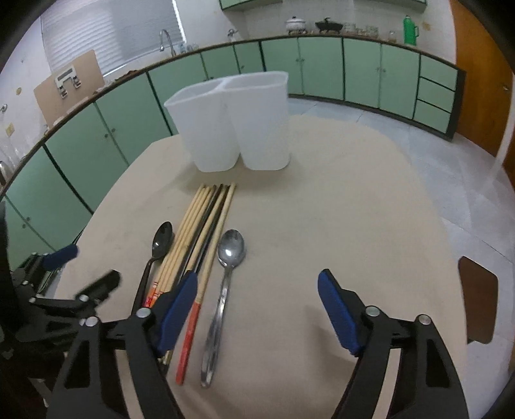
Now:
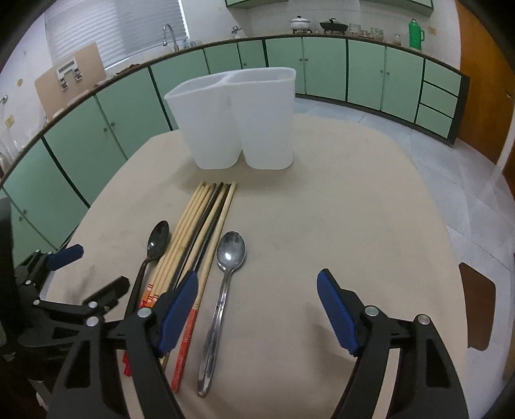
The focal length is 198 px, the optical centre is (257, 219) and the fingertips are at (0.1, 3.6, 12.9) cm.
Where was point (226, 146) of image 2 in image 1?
[225, 149]
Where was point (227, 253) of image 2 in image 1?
[227, 250]
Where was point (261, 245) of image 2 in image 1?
[260, 245]
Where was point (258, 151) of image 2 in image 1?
[256, 153]
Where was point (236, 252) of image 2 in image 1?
[236, 249]
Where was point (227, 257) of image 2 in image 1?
[228, 253]
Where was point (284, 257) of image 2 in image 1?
[282, 254]
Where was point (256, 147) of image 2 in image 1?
[254, 150]
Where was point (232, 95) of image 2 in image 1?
[229, 100]
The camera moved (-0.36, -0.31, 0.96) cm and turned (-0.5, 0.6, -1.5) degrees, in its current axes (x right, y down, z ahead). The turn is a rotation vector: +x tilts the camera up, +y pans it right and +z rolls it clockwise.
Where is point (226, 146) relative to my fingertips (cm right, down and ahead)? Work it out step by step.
Match in image 1: (225, 149)
Lens distortion: small
Without the rotation = (225, 149) rotated by (0.5, -0.6, 1.5) degrees = (225, 146)
Parallax in x = 225 - 226 = -1 px, too small to triangulate
Estimated depth ≈ 24.0 cm
Right of the camera ≈ -4.0 cm
Down from the camera ≈ -9.4 cm
Offset = (right, down, depth) - fingertips = (-4.0, -9.4, 24.0) - (0.1, 3.6, 12.9) = (-4.1, -13.0, 11.1) cm
Between the fingers? no
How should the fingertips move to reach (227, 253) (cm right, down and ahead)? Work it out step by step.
Match in image 1: (227, 250)
Lens distortion: small
Without the rotation = (227, 250) rotated by (0.5, -0.6, 1.5) degrees = (224, 247)
Parallax in y = 247 - 253 = -6 px, too small to triangulate
Estimated depth ≈ 17.2 cm
Right of the camera = (x - centre x) * depth / focal length = (227 - 257) * 17.2 / 198 = -2.6 cm
Down from the camera = (y - centre y) * depth / focal length = (253 - 219) * 17.2 / 198 = 3.0 cm
Offset = (right, down, depth) - fingertips = (-2.6, 3.0, 17.2) - (0.1, 3.6, 12.9) = (-2.7, -0.6, 4.3) cm
Between the fingers? no
